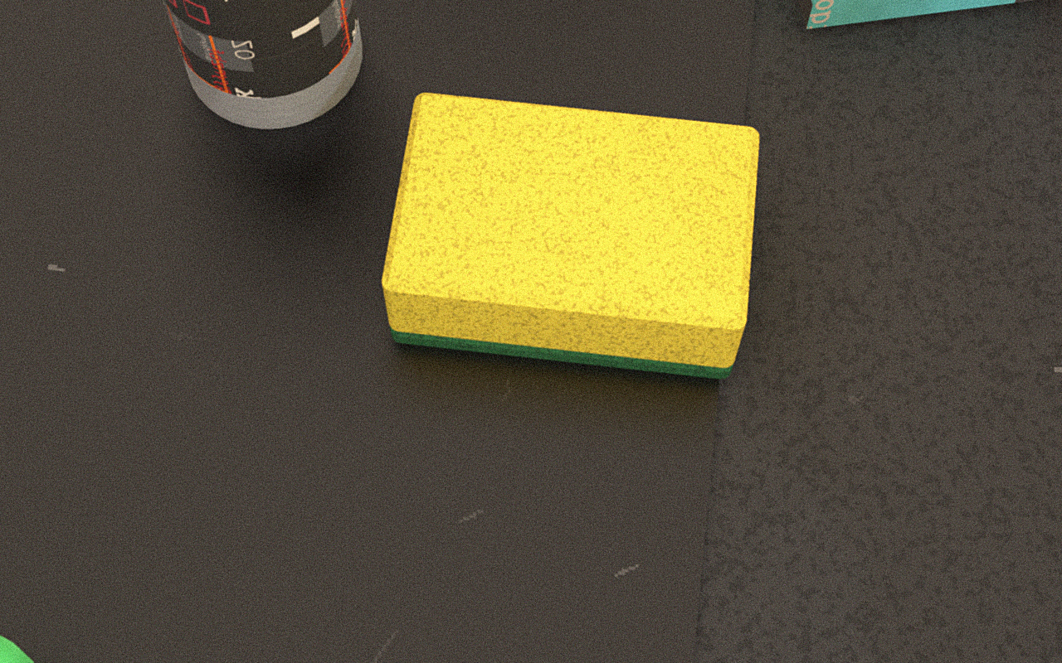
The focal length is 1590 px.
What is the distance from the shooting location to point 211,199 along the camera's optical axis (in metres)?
0.42

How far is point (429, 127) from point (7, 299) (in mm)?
118

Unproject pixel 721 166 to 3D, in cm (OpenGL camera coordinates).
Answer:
(4.7, 4.1, -38.9)

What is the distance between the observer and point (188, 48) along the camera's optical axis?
40.8cm

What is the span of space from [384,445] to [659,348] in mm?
72

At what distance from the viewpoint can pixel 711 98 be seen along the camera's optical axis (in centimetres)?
43.6

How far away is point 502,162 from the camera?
0.39m

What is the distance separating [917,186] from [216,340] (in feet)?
0.62

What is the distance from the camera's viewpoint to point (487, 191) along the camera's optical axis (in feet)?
1.26

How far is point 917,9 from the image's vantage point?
0.44m

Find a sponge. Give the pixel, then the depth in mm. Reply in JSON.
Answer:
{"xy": [572, 235], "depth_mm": 380}

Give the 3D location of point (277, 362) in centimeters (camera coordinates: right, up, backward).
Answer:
(-6.4, -0.8, -40.1)

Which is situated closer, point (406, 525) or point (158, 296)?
point (406, 525)

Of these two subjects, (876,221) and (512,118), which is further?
(876,221)

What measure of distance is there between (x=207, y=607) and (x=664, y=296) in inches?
5.13

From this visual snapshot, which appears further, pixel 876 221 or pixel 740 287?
pixel 876 221

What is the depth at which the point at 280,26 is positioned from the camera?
0.39 m

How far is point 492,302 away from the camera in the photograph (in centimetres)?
37.5
